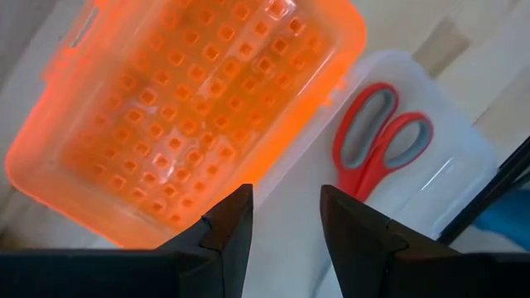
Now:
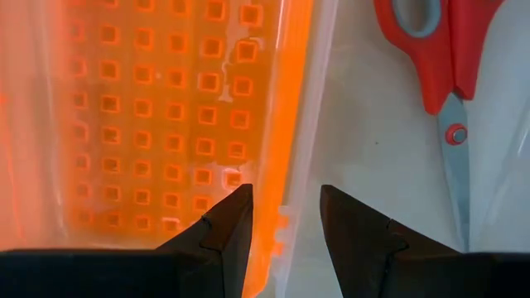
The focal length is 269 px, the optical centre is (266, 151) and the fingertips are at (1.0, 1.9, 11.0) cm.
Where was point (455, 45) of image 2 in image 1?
[363, 179]
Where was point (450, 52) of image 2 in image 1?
[358, 182]
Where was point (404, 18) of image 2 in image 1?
[345, 152]
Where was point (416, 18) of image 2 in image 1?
[352, 155]
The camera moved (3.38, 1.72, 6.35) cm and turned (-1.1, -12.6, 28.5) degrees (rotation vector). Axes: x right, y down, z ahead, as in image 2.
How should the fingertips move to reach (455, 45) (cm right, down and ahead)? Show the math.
Same point in image 1: (363, 179)
Lens distortion: small
Without the rotation = (363, 179) rotated by (1.1, 12.6, -28.5) degrees = (435, 106)
Parallax in y = 106 - 45 = 61 px
Pixels from centre = 106 - 151 = -45 px
Depth = (focal length · move down - pixels from centre · move ahead) / parallax = (269 · 1.72 - (-45) · 6.35) / 61 = (462.68 - (-285.75)) / 61 = 748.43 / 61 = 12.3 cm
Right of the camera ≈ 8.8 cm
Down from the camera ≈ -4.9 cm
Offset = (right, down, depth) - fingertips = (8.8, -4.9, 12.3) - (1.0, 1.9, 11.0) = (7.8, -6.8, 1.3) cm
Between the fingers? no
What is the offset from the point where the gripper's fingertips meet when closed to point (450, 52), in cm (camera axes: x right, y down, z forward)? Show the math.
Same point in image 1: (358, 182)
Lens distortion: small
Without the rotation = (358, 182) rotated by (1.1, 12.6, -28.5) degrees = (431, 112)
Parallax in y = 112 - 52 = 60 px
Pixels from centre = 112 - 151 = -39 px
Depth = (focal length · move down - pixels from centre · move ahead) / parallax = (269 · 1.72 - (-39) · 6.35) / 60 = (462.68 - (-247.65)) / 60 = 710.33 / 60 = 11.8 cm
Right of the camera = (x - centre x) · depth / focal length = (450 - 266) · 11.8 / 269 = 8.1 cm
Down from the camera = (y - centre y) · depth / focal length = (52 - 151) · 11.8 / 269 = -4.3 cm
Offset = (right, down, depth) - fingertips = (8.1, -4.3, 11.8) - (1.0, 1.9, 11.0) = (7.1, -6.2, 0.8) cm
Between the fingers? no
